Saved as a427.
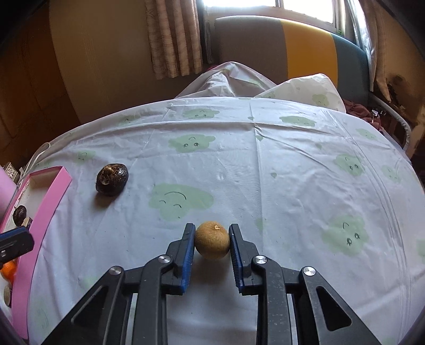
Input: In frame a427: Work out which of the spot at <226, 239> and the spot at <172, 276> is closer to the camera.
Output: spot at <172, 276>
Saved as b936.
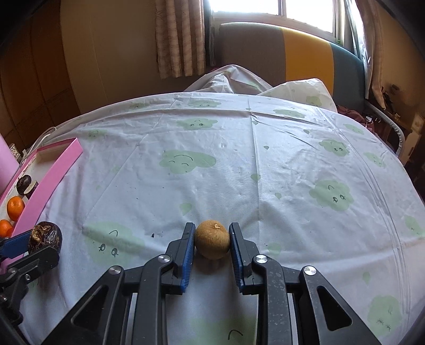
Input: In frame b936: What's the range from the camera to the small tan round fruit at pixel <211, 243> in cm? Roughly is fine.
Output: 10
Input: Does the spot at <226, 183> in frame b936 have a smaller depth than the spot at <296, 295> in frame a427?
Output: No
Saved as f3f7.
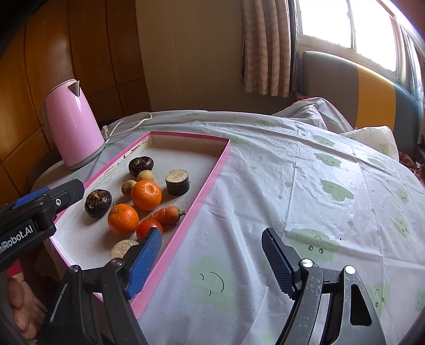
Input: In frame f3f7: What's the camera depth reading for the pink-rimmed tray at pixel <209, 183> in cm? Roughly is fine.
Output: 22
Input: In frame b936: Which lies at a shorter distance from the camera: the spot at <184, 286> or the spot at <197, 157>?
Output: spot at <184, 286>
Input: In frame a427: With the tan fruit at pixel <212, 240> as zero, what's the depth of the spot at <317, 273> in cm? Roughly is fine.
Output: -4
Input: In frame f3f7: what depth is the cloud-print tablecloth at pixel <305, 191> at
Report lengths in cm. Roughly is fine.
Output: 22
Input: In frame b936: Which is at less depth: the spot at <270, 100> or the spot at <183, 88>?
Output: spot at <270, 100>
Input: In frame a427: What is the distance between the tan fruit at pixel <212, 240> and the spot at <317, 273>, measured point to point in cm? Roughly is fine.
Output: 7
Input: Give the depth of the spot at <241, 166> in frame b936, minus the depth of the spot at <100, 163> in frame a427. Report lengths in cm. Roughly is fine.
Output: -4
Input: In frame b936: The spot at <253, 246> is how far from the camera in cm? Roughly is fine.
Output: 9
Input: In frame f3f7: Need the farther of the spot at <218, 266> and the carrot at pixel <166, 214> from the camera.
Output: carrot at pixel <166, 214>
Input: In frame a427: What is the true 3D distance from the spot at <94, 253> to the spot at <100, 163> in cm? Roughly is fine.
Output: 16
